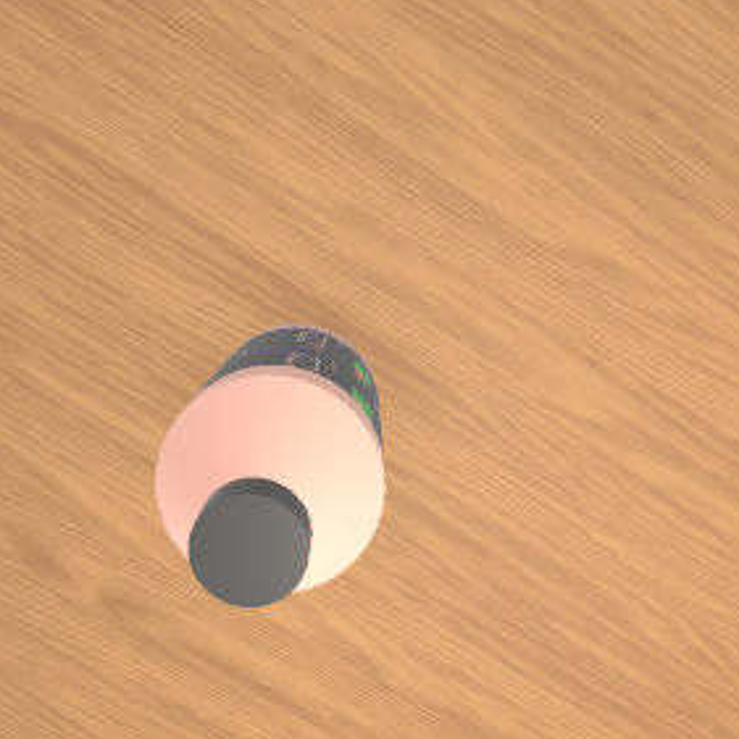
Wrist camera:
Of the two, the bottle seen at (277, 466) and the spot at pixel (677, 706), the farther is the spot at pixel (677, 706).
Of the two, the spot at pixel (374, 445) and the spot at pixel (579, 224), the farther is the spot at pixel (579, 224).
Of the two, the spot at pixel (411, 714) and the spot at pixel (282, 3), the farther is the spot at pixel (411, 714).
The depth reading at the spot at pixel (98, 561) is 39 centimeters.
